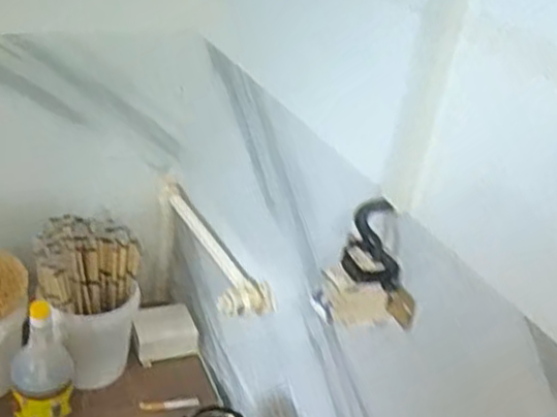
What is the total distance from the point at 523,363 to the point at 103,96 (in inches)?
27.84

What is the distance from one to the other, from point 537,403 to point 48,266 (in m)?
0.643

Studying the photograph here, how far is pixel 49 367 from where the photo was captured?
0.983 metres

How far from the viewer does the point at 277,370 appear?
123.8 cm

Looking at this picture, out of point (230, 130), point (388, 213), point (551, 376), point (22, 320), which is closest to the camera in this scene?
point (551, 376)

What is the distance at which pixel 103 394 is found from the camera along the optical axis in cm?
118.9

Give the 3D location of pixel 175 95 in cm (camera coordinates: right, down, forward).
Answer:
(-17.9, -19.7, 125.4)

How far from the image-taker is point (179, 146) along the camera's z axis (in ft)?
4.105

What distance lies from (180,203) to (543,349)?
2.357ft

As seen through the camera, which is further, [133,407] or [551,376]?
[133,407]

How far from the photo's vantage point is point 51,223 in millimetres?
1078

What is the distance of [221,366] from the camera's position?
4.072 feet

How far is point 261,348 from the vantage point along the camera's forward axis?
1234 millimetres

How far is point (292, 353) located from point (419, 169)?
1.973 ft

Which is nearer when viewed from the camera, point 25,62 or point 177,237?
point 25,62

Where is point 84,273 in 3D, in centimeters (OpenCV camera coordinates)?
(-29.9, 10.0, 110.2)

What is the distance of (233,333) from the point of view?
1233mm

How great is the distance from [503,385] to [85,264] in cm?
59.9

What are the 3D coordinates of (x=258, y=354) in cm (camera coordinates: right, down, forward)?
(-3.5, 24.3, 123.5)

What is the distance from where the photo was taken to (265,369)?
1.237 meters

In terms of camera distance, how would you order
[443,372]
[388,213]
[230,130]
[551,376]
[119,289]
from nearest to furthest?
[551,376], [388,213], [443,372], [119,289], [230,130]

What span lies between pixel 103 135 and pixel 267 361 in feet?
1.522
